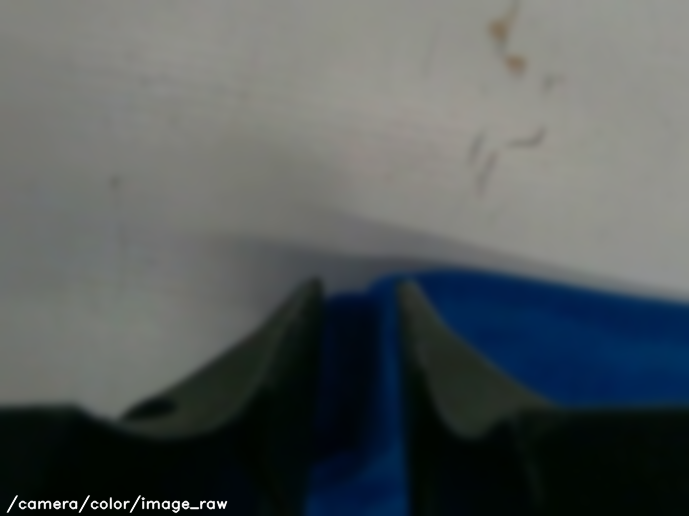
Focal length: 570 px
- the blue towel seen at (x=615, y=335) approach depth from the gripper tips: 0.023 m
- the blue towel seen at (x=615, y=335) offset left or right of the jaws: 0.094 m to the right
